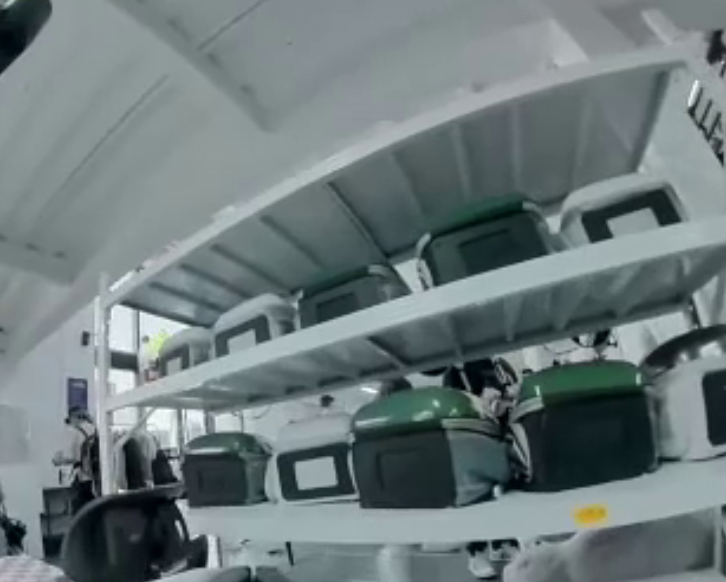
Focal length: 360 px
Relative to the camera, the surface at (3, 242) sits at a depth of 186.1 cm.
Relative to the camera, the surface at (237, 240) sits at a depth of 112.4 cm.
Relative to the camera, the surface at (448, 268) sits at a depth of 83.1 cm.
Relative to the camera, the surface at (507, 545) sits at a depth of 182.6 cm.
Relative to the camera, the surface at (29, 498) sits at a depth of 227.5 cm.
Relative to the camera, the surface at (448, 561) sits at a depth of 201.0 cm.
